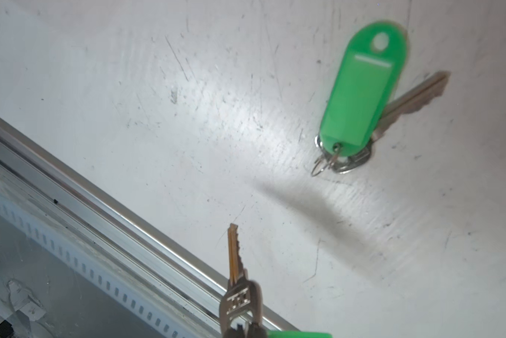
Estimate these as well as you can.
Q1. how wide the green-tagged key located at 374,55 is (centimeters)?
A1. 2.2 cm

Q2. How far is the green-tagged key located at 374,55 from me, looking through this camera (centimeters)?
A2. 9.7 cm

